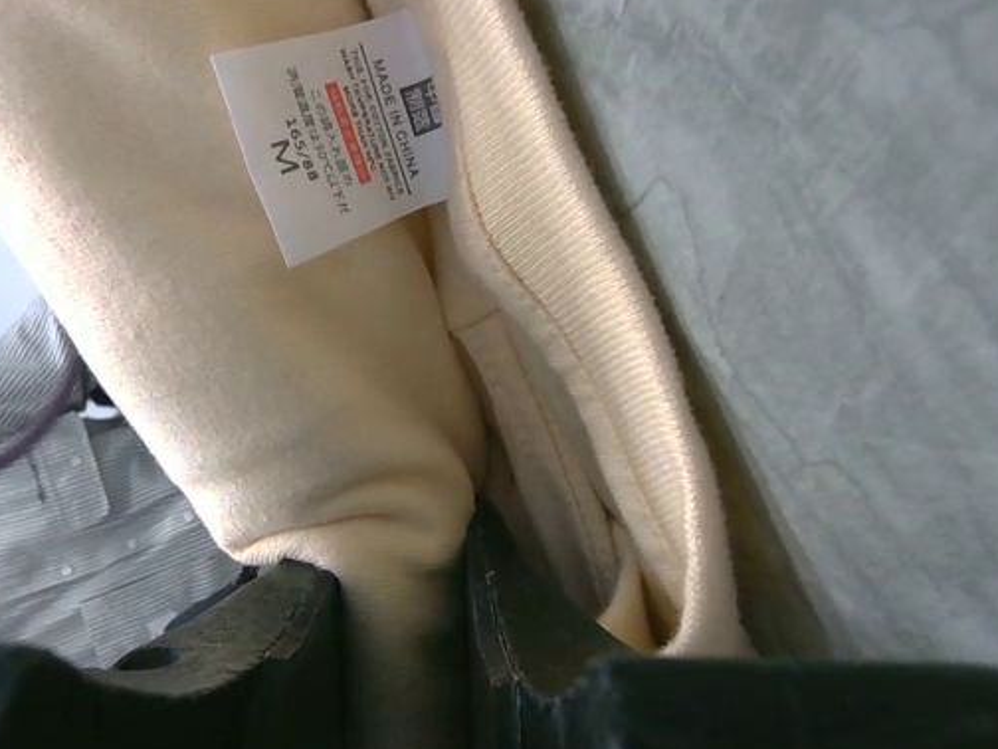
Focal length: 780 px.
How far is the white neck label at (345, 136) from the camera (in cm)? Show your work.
Real size ≈ 2.6 cm
Edges: (312, 37), (376, 228)
Size in pixels = √((376 − 312)² + (228 − 37)²) = 201 px
Distance from the camera = focal length × real size / size in pixels = 780 × 2.6 / 201 = 10.1 cm
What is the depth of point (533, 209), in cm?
8.9
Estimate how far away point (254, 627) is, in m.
0.086
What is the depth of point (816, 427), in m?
0.061
